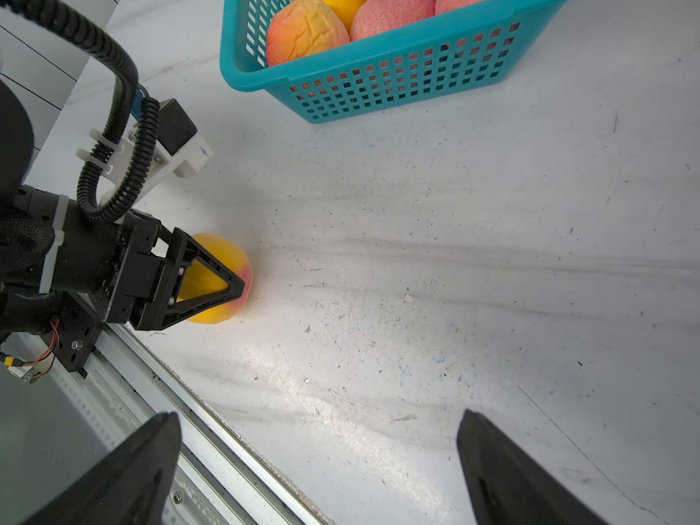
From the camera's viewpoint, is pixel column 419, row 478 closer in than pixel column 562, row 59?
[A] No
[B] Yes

[B] Yes

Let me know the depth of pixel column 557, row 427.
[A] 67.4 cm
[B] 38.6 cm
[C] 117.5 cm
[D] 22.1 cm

[D] 22.1 cm

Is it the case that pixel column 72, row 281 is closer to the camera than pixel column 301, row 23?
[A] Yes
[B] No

[A] Yes

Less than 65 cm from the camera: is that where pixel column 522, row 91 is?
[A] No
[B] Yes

[B] Yes

